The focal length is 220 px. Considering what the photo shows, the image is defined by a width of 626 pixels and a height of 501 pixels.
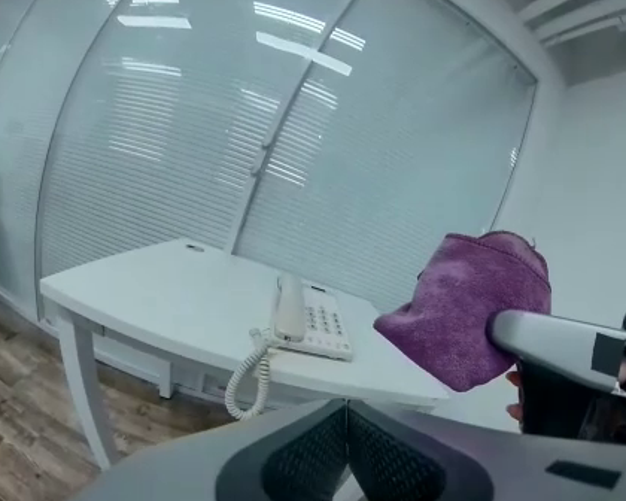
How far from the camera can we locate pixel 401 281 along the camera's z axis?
95.7cm

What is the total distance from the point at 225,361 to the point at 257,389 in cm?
7.1

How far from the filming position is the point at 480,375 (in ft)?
0.330

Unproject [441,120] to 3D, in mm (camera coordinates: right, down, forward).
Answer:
(543, -603, 851)

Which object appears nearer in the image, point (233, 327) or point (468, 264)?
point (468, 264)

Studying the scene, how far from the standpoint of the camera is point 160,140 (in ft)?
2.631

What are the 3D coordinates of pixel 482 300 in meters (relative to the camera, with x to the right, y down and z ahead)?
(0.104, 0.028, 0.113)

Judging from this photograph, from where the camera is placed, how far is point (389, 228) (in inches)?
36.15

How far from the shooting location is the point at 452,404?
787mm

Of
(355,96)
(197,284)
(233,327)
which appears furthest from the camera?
(355,96)

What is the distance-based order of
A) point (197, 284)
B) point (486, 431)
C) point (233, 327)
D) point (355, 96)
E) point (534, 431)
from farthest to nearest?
point (355, 96) > point (197, 284) > point (233, 327) > point (534, 431) > point (486, 431)

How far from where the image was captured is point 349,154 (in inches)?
34.06

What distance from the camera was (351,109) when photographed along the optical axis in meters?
0.837

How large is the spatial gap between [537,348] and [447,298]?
2.43 inches

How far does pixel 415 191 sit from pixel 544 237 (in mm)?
634

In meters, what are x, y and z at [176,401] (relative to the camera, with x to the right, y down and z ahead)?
(-0.709, 0.712, 0.899)

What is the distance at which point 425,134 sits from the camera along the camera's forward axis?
2.825 feet

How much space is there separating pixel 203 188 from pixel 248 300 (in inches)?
21.27

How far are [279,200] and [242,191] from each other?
0.143m

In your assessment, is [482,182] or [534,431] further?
[482,182]

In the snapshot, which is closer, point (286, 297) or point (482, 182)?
point (286, 297)

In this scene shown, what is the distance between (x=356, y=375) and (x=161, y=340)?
330 mm

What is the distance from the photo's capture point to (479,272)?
0.397ft
